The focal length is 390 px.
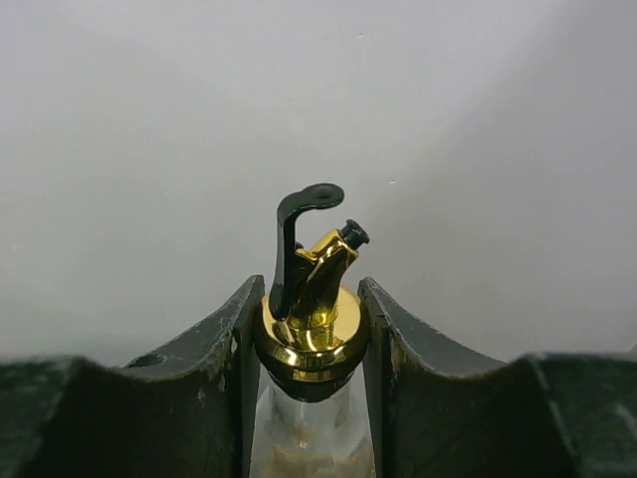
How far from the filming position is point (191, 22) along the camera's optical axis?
0.253 m

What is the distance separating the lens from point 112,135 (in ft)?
0.962

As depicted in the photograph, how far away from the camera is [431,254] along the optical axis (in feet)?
1.247

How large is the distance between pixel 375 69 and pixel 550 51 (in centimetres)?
12.6

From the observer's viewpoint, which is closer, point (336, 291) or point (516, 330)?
point (336, 291)

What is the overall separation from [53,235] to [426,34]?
34.6cm

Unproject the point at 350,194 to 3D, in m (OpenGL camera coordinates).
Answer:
(0.029, 0.039, -0.336)

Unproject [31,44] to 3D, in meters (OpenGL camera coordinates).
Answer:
(-0.188, 0.129, -0.254)

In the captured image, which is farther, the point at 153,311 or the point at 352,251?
the point at 153,311

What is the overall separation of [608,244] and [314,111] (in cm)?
32.4

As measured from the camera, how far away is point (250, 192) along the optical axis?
32.9 cm

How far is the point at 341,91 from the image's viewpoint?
285 millimetres

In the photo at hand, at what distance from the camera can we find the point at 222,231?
13.80 inches

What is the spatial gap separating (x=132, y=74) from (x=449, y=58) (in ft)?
0.733

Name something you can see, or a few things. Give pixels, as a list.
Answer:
- glass bottle (316, 254)

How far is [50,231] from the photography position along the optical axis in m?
0.338

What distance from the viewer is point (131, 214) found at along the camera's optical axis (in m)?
0.334

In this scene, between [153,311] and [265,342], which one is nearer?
[265,342]
